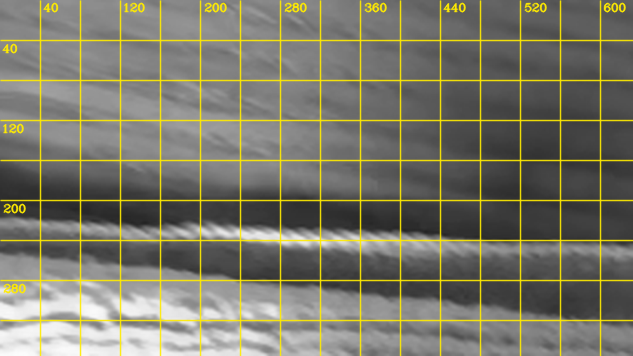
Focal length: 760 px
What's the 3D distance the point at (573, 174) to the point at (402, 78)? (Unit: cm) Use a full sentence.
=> Measured in 3D, the distance from the point at (573, 174) to the point at (402, 78) is 3.2 centimeters.
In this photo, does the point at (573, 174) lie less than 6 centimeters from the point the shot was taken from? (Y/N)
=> N
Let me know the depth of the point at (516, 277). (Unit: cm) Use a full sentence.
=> The point at (516, 277) is at a depth of 11.5 centimeters.
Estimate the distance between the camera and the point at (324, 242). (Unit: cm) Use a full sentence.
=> The point at (324, 242) sits 12.1 centimeters from the camera.
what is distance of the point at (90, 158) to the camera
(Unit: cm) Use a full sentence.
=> From where the picture was taken, the point at (90, 158) is about 12.9 centimeters away.
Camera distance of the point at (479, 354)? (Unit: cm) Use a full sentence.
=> The photo places the point at (479, 354) at a depth of 11.1 centimeters.
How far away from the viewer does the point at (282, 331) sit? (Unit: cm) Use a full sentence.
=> Looking through the camera, the point at (282, 331) is about 11.5 centimeters away.
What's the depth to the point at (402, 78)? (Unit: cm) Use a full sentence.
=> From the lens, the point at (402, 78) is about 12.2 centimeters away.
